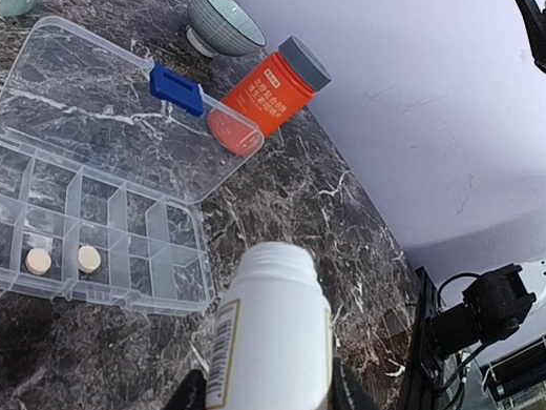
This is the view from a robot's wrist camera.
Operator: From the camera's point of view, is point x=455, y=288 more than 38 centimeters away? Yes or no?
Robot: Yes
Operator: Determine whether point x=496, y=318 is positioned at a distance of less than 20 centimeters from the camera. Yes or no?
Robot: No
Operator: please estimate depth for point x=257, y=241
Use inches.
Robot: 10.9 inches
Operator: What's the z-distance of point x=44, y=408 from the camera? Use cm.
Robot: 10.2 centimeters
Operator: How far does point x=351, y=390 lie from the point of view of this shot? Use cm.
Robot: 7.8 centimeters
